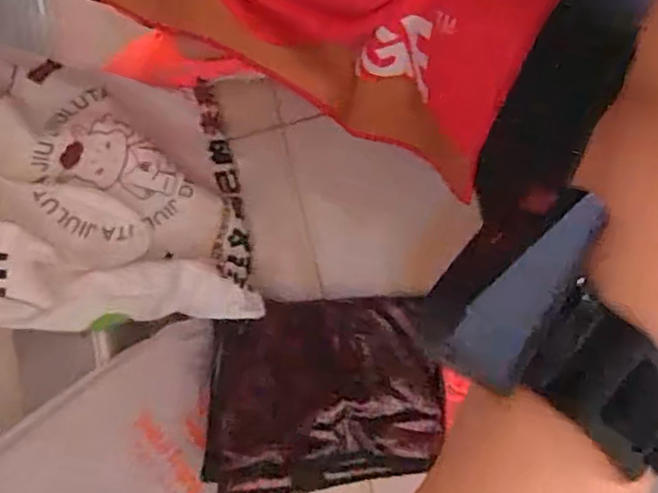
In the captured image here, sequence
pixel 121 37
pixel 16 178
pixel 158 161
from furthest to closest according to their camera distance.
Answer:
pixel 121 37, pixel 158 161, pixel 16 178

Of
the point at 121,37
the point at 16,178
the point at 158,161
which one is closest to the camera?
the point at 16,178

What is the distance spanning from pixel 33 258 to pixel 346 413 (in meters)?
0.330

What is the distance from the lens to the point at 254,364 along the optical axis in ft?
2.233

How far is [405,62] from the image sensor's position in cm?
43.6

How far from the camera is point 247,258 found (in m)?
0.751

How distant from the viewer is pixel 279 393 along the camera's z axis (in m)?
0.670

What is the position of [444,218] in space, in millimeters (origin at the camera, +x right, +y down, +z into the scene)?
(144, -37, 752)

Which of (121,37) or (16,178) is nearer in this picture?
(16,178)

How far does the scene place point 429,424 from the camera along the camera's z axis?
2.203 ft

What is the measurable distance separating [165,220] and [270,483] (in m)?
0.282

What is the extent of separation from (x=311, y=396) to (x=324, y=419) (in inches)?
1.03

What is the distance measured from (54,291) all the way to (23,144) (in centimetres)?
13.9

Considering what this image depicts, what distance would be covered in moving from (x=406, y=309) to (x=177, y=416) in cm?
25.8

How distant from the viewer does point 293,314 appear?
711 millimetres

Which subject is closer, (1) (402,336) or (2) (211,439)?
(2) (211,439)

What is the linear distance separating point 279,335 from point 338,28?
35.8 centimetres

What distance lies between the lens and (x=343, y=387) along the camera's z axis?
26.80 inches

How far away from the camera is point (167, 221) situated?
0.692 m

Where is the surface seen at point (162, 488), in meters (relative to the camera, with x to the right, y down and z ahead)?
(-0.148, 0.218, 0.636)

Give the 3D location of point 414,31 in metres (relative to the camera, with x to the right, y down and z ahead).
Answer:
(0.059, -0.147, 0.404)

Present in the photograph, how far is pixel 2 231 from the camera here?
562mm

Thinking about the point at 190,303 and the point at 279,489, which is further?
the point at 190,303
